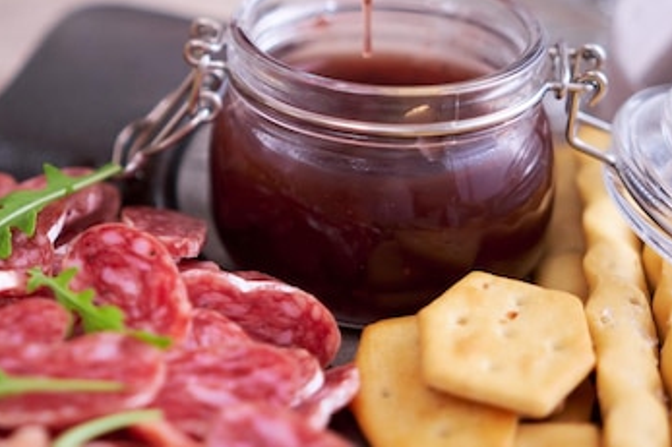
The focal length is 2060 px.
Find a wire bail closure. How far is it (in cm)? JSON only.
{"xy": [212, 76], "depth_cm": 51.3}
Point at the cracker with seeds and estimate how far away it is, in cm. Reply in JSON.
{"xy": [506, 343], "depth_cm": 42.4}
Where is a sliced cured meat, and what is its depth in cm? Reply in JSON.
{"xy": [86, 364], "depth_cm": 40.5}
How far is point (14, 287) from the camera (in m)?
0.430
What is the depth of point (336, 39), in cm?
51.7
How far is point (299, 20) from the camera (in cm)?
51.4
